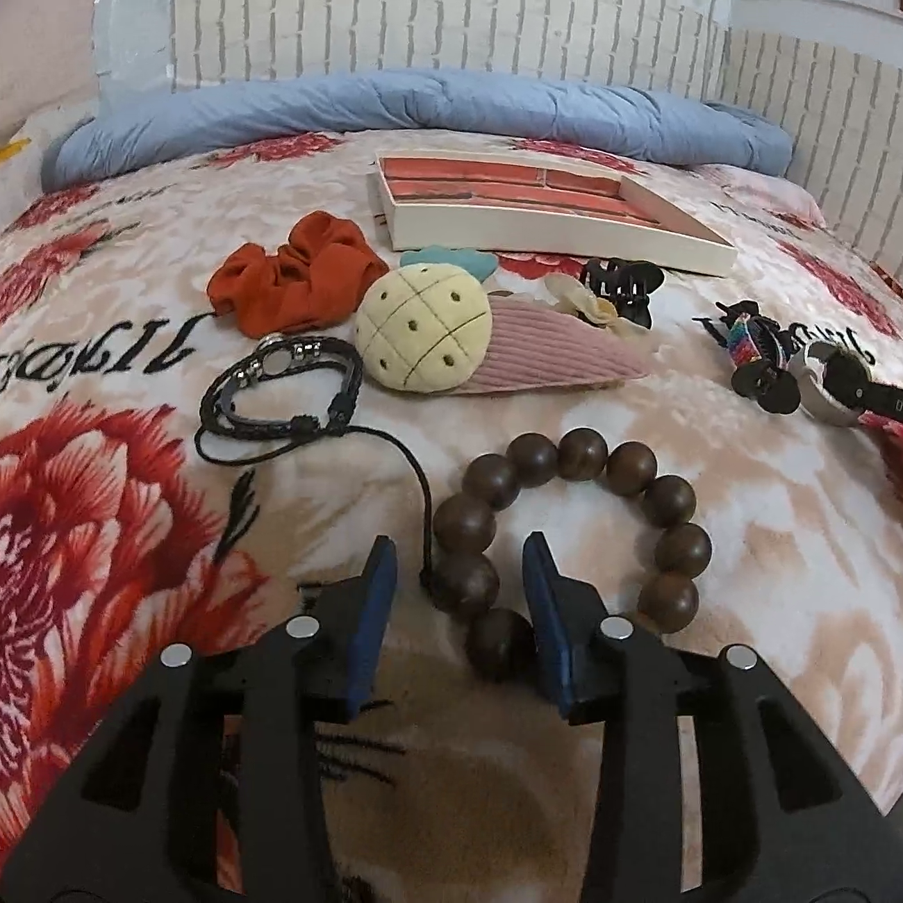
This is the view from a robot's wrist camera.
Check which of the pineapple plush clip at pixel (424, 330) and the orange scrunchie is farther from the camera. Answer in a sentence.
The orange scrunchie, it's more distant.
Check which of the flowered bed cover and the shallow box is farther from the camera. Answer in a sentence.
The shallow box, it's more distant.
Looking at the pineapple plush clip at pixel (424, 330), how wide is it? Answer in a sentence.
That'd be about 2.1 inches.
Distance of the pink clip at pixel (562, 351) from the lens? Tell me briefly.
Roughly 6.9 inches.
